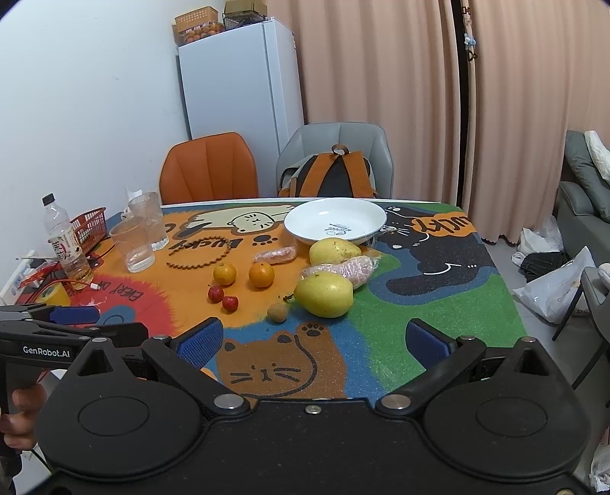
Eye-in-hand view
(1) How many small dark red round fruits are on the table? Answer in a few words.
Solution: Two
(2) which one closer to camera, the spot at (432, 45) or the spot at (324, 177)?
Solution: The nearer one is the spot at (324, 177).
(3) Check if the spot at (344, 111) is closer to camera than the white plate at (336, 220).
Solution: no
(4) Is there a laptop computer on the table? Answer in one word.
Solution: No
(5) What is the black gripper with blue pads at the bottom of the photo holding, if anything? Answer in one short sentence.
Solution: The gripper is open and holding nothing.
(6) What's the camera depth reading for the spot at (376, 391)?
Solution: About 10.9 in.
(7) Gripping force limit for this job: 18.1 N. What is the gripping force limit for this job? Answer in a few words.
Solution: 18.1 N
(8) What is the distance between the camera and the brown longan at (278, 312)?
Solution: Depth: 14.8 in.
